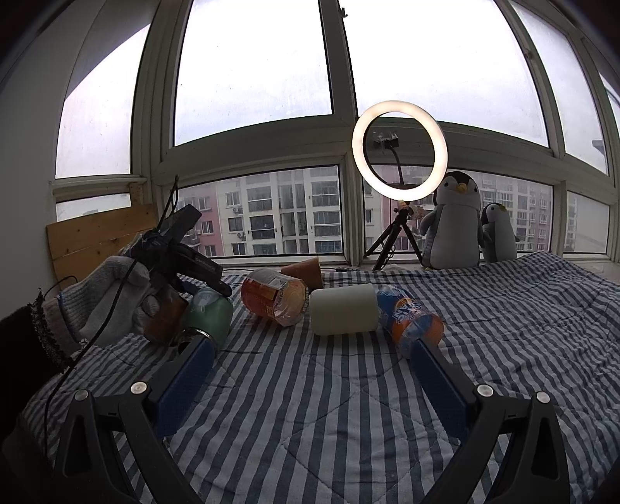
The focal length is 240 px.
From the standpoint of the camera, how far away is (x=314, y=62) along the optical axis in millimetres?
562

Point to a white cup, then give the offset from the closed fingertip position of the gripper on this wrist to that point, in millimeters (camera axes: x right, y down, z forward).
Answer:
(343,314), offset (47, 29, 208)

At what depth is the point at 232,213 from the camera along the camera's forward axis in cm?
79.8

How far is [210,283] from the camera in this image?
0.341m

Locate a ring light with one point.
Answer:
[399, 151]

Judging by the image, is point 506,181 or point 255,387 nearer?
point 255,387

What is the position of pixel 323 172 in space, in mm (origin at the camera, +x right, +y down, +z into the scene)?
(42, -303, 709)

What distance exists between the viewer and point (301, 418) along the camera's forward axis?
0.679ft

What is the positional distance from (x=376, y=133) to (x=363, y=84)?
0.708 ft

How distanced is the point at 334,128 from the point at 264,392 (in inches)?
26.19

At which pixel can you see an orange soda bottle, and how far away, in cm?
[411, 322], 26.2 cm

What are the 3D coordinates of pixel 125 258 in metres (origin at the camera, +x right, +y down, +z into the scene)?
(-0.227, -0.012, 0.231)

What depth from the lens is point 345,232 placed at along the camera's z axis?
71.9 centimetres

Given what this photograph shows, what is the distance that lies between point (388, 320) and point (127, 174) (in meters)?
0.915

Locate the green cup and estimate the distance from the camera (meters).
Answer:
(209,314), 0.322 meters

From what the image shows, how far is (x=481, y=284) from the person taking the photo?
46.4 cm

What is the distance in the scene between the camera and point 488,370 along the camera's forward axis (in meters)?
0.220

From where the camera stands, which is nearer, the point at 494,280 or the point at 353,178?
the point at 494,280

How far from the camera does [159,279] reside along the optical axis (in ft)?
0.919

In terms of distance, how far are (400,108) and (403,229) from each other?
0.326 metres

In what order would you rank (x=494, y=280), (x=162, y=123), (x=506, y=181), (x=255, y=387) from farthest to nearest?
1. (x=162, y=123)
2. (x=506, y=181)
3. (x=494, y=280)
4. (x=255, y=387)

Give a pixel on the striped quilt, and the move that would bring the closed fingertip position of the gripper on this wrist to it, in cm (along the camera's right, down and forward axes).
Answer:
[310, 407], offset (-0.1, 10.9, 9.3)
